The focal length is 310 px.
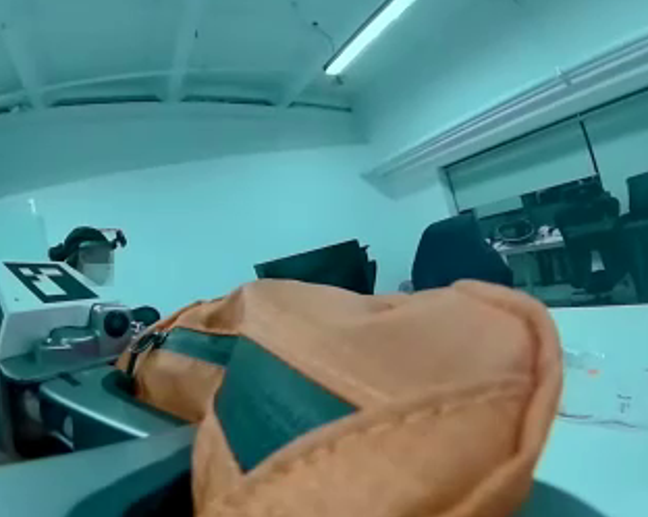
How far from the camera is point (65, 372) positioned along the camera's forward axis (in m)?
0.137

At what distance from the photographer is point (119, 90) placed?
2568 millimetres

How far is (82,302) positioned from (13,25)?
2821mm

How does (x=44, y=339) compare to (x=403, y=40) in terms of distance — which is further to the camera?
(x=403, y=40)

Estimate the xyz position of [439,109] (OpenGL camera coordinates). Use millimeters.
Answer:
(1338, 1660, -3349)

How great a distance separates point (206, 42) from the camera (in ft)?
8.043

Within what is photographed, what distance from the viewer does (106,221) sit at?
2.356m

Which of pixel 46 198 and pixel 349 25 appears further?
pixel 349 25

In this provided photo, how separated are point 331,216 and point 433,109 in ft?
5.614

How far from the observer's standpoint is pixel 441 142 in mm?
3269

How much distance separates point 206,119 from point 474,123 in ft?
9.017

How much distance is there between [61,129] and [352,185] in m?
3.298

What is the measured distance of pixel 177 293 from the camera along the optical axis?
258.5cm

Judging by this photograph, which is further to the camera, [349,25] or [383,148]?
[383,148]

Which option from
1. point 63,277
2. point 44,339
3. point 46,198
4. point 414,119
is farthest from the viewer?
point 414,119

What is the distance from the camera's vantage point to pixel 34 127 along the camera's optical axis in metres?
2.087

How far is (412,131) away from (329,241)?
1.691m

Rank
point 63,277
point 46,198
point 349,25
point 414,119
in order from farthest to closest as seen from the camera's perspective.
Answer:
point 414,119 → point 349,25 → point 46,198 → point 63,277

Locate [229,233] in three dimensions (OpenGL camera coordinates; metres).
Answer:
(-0.912, 0.245, -2.943)

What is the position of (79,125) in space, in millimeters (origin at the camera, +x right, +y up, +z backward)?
(-2325, 1333, -2339)

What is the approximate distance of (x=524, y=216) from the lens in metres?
3.147

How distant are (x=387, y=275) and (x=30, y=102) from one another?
435.0cm

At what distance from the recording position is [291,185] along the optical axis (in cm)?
342.3
